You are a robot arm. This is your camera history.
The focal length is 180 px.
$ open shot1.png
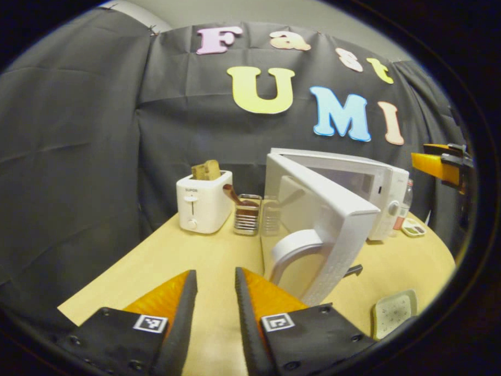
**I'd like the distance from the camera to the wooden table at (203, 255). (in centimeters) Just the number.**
40

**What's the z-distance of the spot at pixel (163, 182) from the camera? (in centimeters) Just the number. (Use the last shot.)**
83

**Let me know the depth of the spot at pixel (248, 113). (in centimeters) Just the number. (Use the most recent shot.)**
79

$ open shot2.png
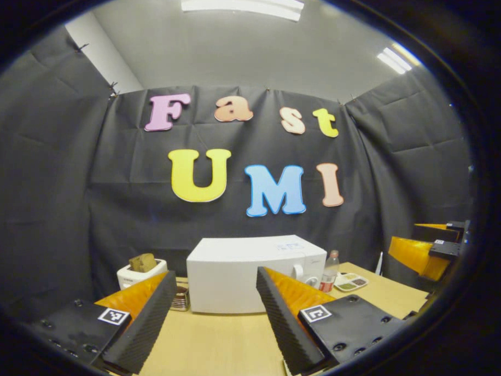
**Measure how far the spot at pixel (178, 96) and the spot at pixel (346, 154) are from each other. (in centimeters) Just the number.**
136

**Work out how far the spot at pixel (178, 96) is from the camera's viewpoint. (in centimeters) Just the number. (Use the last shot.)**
103

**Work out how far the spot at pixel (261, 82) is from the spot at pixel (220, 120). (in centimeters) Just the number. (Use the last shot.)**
182

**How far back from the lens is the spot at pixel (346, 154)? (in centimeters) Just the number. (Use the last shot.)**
123

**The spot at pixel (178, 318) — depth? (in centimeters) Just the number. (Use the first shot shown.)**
7

